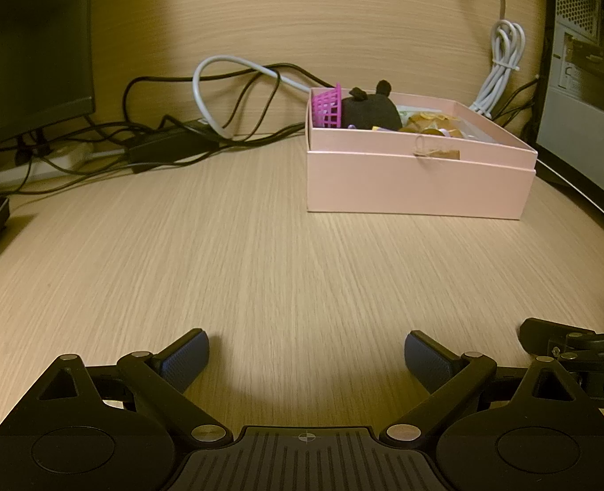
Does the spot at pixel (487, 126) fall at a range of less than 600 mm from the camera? Yes
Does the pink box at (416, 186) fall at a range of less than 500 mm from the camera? Yes
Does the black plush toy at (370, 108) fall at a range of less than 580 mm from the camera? Yes
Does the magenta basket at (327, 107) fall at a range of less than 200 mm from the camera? No
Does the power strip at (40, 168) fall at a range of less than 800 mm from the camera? Yes
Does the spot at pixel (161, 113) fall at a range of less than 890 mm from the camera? Yes
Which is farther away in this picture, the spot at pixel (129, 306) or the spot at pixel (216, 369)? The spot at pixel (129, 306) is the farther one.
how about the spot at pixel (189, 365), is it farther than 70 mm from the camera Yes
